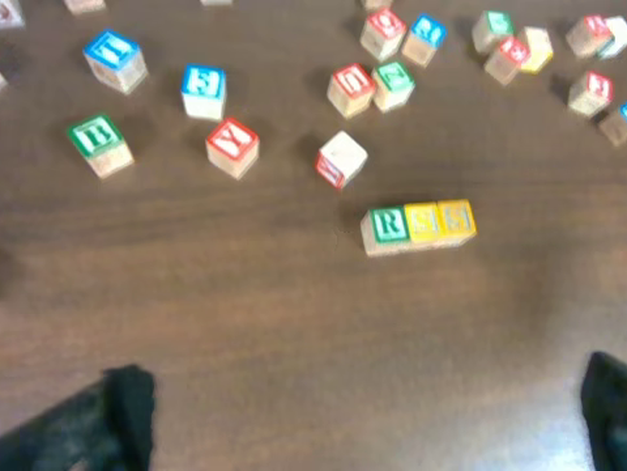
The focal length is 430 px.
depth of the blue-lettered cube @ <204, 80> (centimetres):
35
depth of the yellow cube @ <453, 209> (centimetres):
36
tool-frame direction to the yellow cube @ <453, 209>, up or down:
down
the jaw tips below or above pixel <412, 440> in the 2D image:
above
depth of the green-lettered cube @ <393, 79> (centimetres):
40
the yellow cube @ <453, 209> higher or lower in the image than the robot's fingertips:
higher
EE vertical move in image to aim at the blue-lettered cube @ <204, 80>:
up
